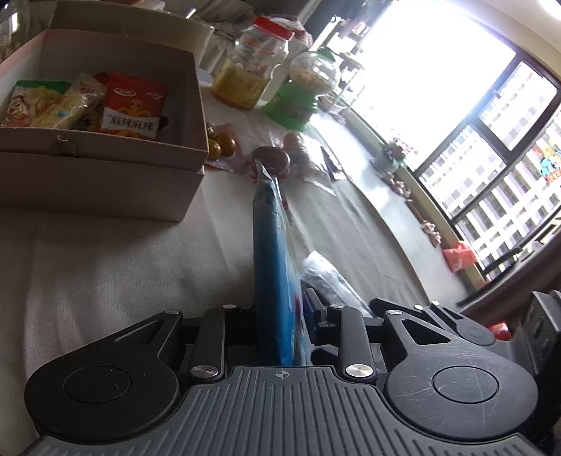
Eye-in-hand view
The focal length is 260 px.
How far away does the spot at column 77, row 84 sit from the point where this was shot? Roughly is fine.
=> It's 16 centimeters away.
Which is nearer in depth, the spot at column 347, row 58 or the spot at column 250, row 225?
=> The spot at column 250, row 225 is nearer.
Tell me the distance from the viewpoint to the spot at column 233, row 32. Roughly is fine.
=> Looks like 126 centimeters.
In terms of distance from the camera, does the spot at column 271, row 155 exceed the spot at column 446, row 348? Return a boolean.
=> True
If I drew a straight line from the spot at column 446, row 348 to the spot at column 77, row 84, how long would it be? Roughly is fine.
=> Around 31 centimeters.
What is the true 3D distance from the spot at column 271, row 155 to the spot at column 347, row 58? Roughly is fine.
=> 356 centimeters or so.
